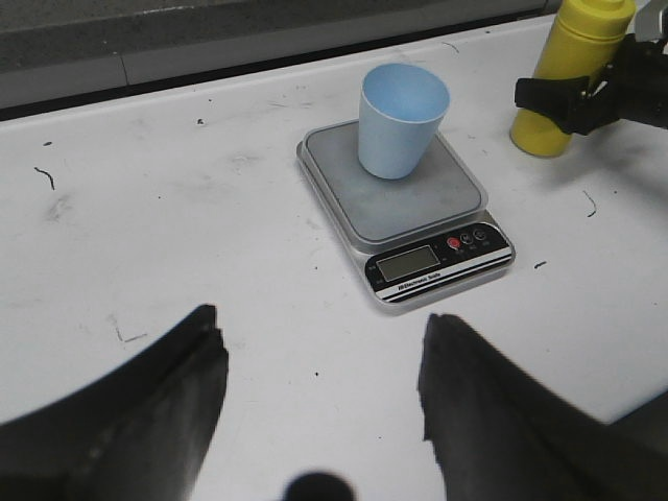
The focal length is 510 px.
Question: How far left/right must the TCP travel to sit in line with the scale at 423,240?
[A] right: 8 centimetres [B] left: 8 centimetres
Answer: A

Question: If you want to line up with the bottle at 588,31, is it a left or a right move?
[A] left [B] right
Answer: B

Question: Tell me how much farther the gripper must advance to line up with the scale at 423,240.
[A] 33 centimetres [B] 60 centimetres
Answer: A

